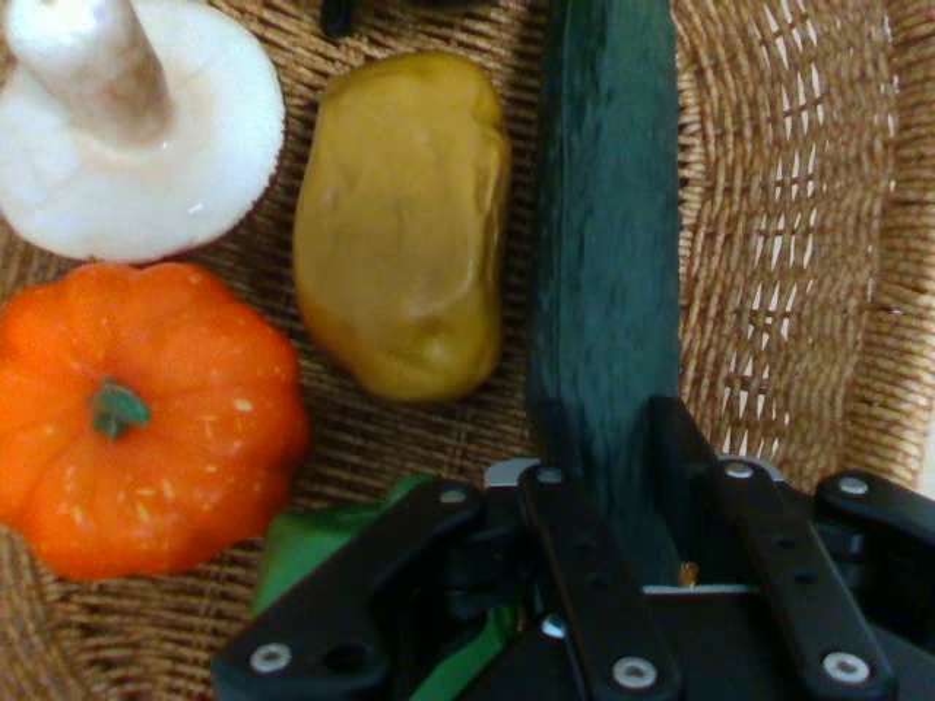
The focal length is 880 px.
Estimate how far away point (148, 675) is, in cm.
25.5
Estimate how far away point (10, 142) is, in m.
0.23
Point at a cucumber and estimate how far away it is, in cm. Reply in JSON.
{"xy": [605, 278], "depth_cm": 21.0}
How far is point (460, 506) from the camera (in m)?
0.14
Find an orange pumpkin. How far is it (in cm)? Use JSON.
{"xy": [138, 408], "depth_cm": 18.8}
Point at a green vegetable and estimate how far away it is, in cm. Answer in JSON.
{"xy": [314, 541], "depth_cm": 19.5}
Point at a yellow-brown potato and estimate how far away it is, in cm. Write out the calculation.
Position in the image: (402, 225)
Opposite edges: (391, 399), (409, 54)
Span in the image = sqrt((409 - 391)^2 + (399 - 54)^2) = 345 px
Actual span ≈ 8.9 cm
Distance from the camera = focal length * actual span / span in the image = 880 * 8.9 / 345 = 22.7 cm
